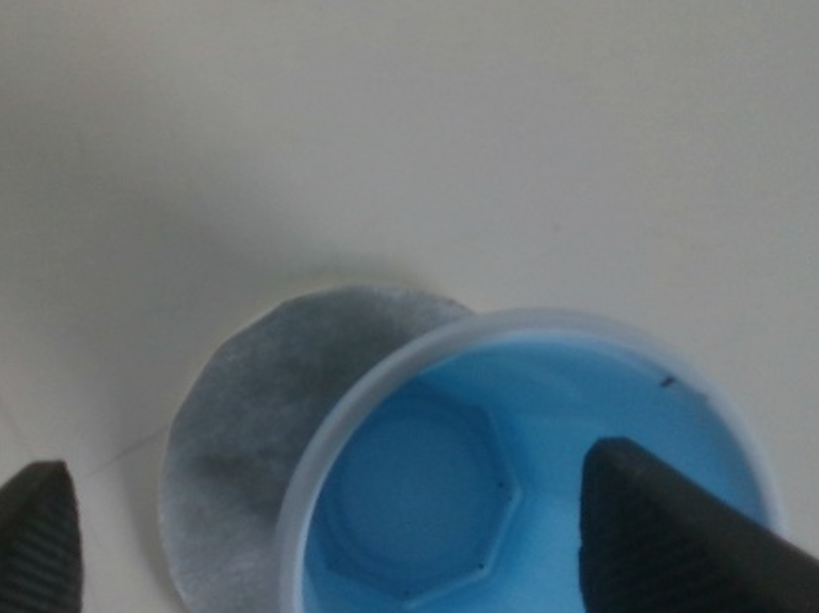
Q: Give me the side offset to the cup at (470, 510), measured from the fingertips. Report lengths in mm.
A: right 30 millimetres
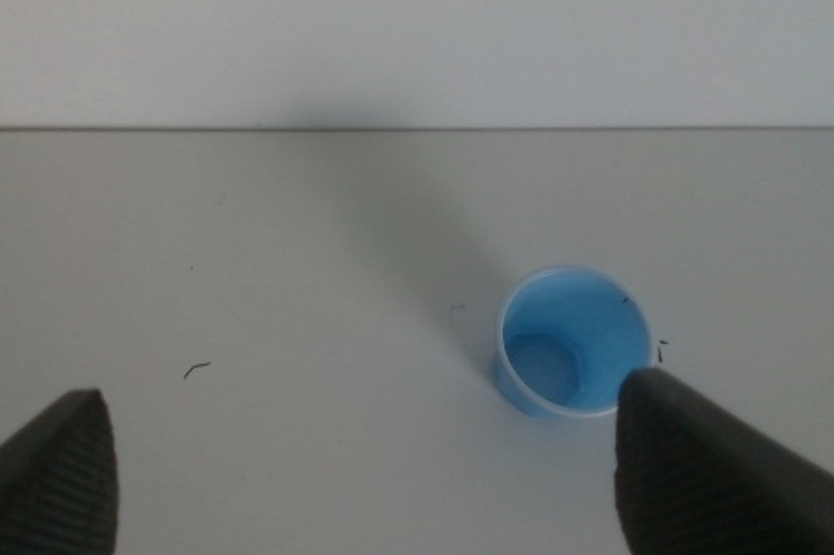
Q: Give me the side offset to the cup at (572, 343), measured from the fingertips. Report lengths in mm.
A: right 120 millimetres
